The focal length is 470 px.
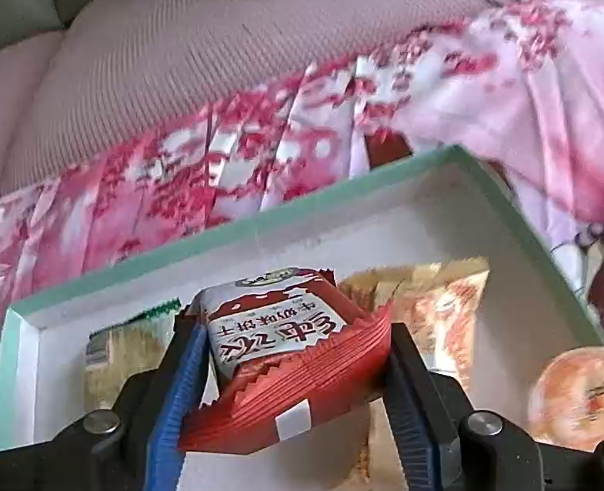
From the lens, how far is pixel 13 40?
2.520 ft

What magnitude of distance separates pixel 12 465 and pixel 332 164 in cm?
26.1

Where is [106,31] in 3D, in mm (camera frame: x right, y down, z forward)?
(-264, -286, 552)

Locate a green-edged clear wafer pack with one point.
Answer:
(117, 349)

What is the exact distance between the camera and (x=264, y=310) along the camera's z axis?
4.95 inches

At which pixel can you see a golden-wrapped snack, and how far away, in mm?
(434, 303), 144 mm

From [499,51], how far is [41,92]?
530 mm

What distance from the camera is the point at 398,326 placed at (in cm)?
11.5

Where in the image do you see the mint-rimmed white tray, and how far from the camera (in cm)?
(248, 226), 25.3 cm

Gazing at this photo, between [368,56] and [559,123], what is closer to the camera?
[559,123]

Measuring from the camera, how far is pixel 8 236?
13.75 inches

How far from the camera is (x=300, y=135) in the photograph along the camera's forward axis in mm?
323

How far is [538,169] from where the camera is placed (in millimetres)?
252

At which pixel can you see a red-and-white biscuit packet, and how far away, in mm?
(280,359), 102 mm

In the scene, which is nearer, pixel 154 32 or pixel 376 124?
pixel 376 124

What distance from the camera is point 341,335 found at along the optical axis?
106mm

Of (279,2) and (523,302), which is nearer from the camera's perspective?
(523,302)

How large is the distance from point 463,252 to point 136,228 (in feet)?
0.684

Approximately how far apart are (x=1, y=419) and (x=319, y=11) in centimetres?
42.6

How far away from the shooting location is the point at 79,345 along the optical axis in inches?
10.25

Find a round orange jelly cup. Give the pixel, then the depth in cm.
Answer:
[588,395], 14.1 cm

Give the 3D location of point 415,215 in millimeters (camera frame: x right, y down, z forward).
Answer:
(62, -16, 256)
